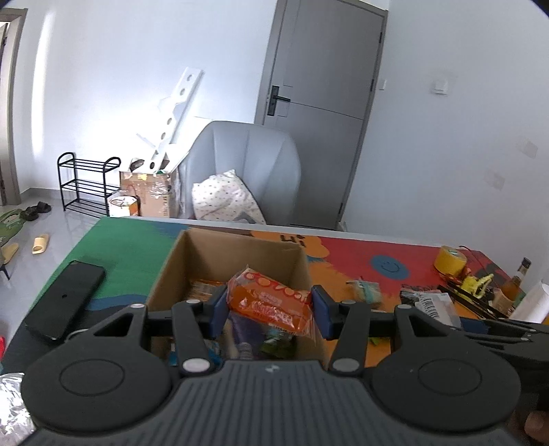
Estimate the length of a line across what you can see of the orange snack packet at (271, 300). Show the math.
Real size ≈ 2.5 cm
Edge pixels: (263, 323), (278, 281)
Size in pixels = √((278 - 263)² + (323 - 281)²) = 45 px
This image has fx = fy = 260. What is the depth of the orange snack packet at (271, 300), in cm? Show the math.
Depth = focal length × real size / size in pixels = 260 × 2.5 / 45 = 14.4 cm
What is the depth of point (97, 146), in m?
1.68
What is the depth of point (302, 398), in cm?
4.8
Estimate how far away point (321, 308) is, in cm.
11.7
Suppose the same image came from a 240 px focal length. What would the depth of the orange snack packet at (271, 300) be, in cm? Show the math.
Depth = focal length × real size / size in pixels = 240 × 2.5 / 45 = 13.3 cm
